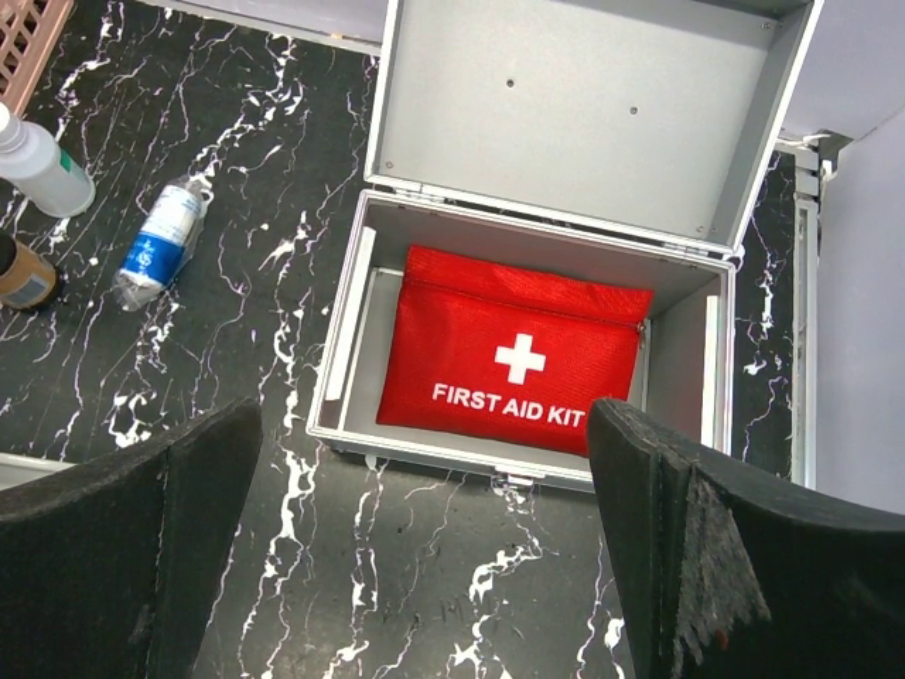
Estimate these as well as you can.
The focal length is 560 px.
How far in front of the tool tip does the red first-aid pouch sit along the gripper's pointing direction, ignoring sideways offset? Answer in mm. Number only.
174
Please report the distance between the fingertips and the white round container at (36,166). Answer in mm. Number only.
401
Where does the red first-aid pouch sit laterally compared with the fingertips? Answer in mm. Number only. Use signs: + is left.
-48
